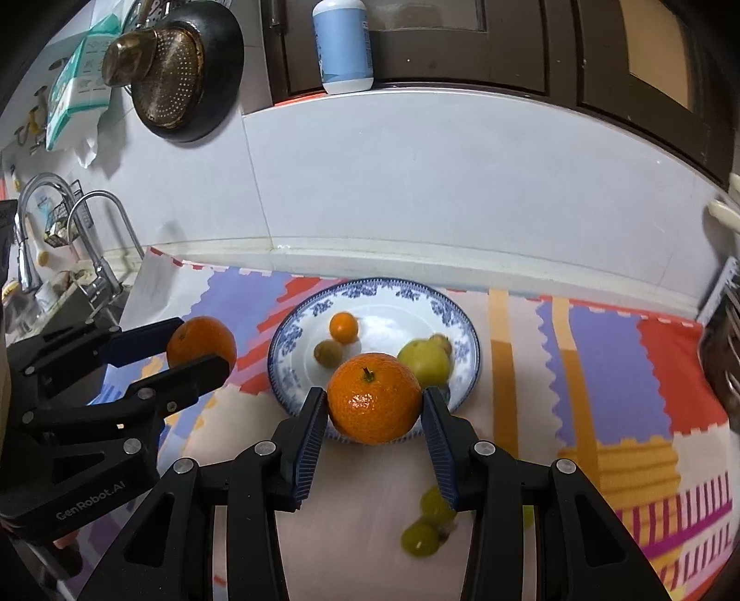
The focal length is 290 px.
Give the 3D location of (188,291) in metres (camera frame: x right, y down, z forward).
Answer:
(-0.319, -0.045, 0.416)

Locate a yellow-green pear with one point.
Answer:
(426, 361)

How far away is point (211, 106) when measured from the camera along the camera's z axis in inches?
9.25

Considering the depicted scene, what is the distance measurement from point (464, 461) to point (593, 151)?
1.067 feet

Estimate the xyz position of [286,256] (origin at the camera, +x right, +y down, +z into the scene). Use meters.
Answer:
(-0.127, -0.088, 0.392)

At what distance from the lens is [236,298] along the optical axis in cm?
38.4

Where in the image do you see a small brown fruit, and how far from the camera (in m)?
(328, 352), 0.277 m

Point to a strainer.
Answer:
[181, 69]

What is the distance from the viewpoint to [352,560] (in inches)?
5.99

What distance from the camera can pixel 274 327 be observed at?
338mm

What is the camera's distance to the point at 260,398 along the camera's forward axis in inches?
10.38

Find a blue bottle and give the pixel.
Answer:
(344, 44)

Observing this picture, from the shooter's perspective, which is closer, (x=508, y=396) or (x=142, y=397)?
(x=142, y=397)

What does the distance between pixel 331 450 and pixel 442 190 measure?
285mm

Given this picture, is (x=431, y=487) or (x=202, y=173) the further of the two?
(x=202, y=173)

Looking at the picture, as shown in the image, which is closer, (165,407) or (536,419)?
(165,407)

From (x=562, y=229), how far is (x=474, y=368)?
0.199m

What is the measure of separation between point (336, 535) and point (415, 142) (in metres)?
0.367

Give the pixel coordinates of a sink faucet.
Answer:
(92, 248)

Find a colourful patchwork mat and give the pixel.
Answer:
[601,361]

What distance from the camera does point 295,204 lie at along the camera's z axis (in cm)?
34.4

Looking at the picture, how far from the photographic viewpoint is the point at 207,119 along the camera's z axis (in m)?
0.252

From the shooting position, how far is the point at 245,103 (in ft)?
0.847
